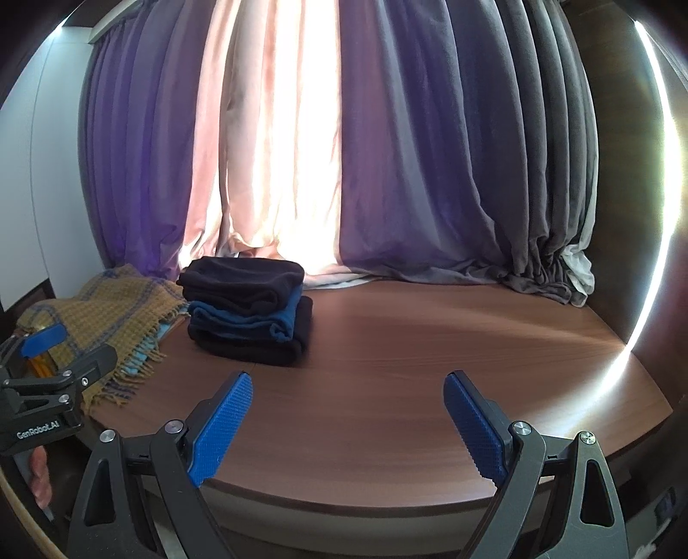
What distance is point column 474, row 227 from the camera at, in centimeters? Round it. About 68 centimeters
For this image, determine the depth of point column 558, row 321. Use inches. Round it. About 21 inches
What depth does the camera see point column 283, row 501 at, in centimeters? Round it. About 25 centimeters
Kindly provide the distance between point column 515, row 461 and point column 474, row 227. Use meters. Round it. About 0.74 meters
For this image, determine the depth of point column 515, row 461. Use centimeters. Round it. About 5 centimeters
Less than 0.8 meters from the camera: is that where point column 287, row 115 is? Yes
